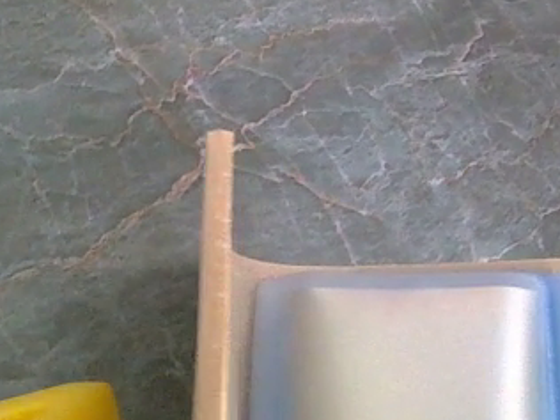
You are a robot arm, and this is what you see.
Out of the point at <128, 202> and the point at <293, 312>, closest to the camera is the point at <293, 312>.
The segment joining the point at <309, 213> and the point at <261, 231> has a length of 14 millimetres.
The point at <156, 335> and the point at <156, 326> are 2 millimetres apart.
